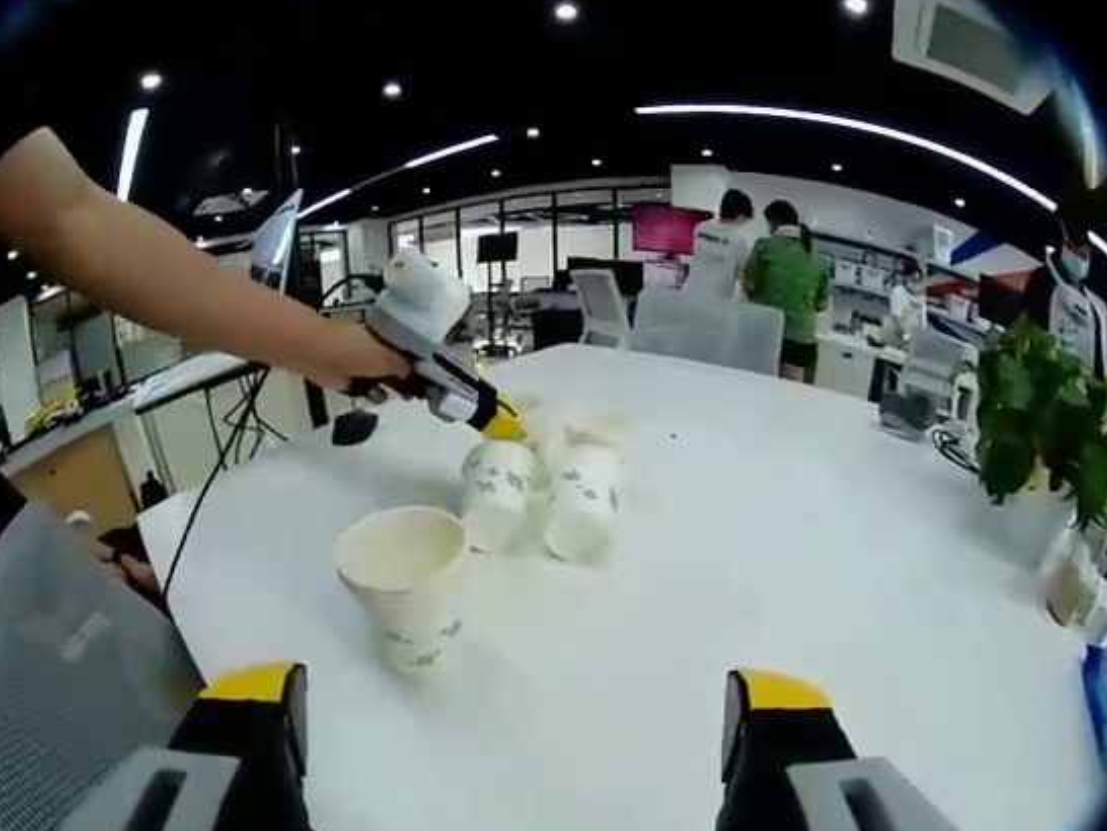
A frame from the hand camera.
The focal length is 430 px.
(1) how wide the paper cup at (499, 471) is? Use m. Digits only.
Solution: 0.057
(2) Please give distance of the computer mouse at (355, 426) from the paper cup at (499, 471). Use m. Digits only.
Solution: 0.343
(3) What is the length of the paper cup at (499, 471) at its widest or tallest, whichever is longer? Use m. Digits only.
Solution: 0.101
